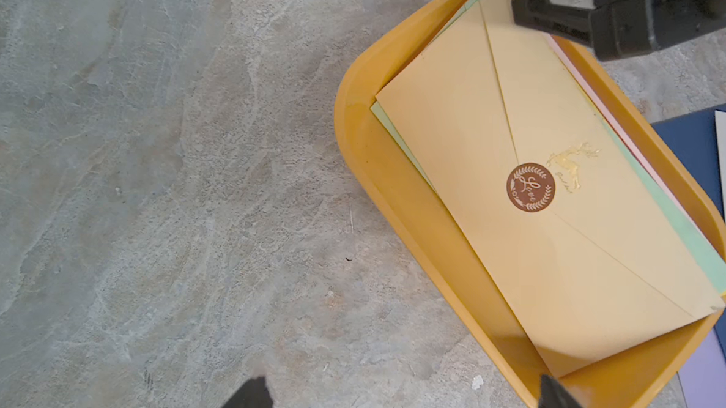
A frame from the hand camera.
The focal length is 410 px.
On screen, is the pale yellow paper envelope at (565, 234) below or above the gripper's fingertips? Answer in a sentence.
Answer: In the photo, the pale yellow paper envelope at (565, 234) is above the gripper's fingertips.
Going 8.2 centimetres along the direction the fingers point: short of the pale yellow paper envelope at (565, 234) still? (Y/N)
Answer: Y
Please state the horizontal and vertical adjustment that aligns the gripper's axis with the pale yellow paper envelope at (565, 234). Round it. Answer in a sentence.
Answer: Aligning the claw with the pale yellow paper envelope at (565, 234) in the gripper's own frame takes 10 centimetres to the right and 7 centimetres down.
